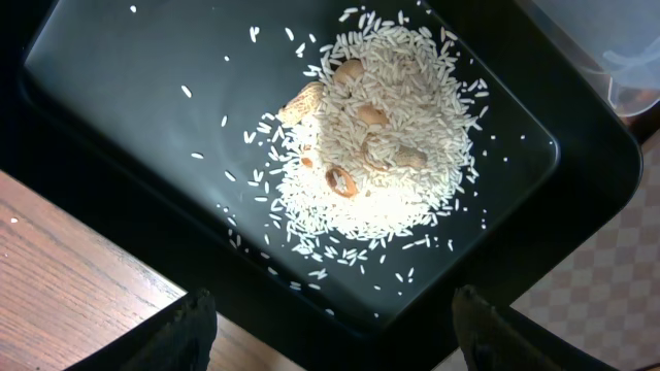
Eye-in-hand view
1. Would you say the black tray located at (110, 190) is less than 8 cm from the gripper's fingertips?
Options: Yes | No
No
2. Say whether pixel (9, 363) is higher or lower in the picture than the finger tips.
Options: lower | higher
lower
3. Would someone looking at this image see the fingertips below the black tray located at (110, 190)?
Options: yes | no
yes
